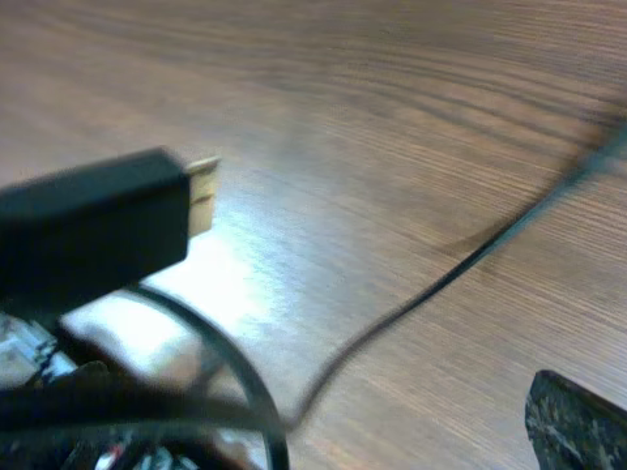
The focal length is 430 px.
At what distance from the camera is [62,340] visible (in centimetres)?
47.8

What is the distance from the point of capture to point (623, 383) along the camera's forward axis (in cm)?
20.9

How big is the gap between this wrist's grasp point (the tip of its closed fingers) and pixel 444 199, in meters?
0.179

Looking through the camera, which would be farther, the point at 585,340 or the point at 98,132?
the point at 98,132

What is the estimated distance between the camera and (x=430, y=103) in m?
0.246

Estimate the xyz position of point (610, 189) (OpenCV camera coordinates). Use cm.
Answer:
(14.6, -2.2, 20.4)

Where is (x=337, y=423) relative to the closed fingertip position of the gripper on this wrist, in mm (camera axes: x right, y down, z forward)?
(16, 102, 210)

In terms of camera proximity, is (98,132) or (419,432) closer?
(419,432)

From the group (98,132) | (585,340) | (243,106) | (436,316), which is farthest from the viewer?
(98,132)

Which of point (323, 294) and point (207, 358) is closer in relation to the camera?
point (323, 294)

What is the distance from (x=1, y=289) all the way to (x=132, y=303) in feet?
1.164

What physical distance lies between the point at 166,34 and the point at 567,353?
369 millimetres

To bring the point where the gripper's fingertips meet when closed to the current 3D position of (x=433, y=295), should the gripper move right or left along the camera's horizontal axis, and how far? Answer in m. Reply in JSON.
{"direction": "right", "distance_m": 0.071}

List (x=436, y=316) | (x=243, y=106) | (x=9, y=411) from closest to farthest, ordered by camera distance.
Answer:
(x=9, y=411)
(x=436, y=316)
(x=243, y=106)

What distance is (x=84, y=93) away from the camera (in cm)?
42.0

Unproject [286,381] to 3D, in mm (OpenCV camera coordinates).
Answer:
(-20, 113, 325)

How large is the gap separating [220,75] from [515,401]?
0.300 meters

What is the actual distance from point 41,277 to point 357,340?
8.96 inches

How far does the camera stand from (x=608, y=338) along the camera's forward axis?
0.692ft

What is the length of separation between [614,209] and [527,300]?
6.3 centimetres

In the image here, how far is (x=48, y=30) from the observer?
1.447ft

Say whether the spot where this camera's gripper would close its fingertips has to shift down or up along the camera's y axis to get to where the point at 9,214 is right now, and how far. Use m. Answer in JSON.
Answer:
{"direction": "up", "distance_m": 0.038}

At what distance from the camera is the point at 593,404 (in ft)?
0.239

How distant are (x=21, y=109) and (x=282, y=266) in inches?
15.38

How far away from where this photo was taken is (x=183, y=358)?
38.7cm

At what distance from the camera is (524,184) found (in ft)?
0.734

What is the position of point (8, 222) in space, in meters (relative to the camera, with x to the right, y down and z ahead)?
(-0.057, -0.002, 0.079)
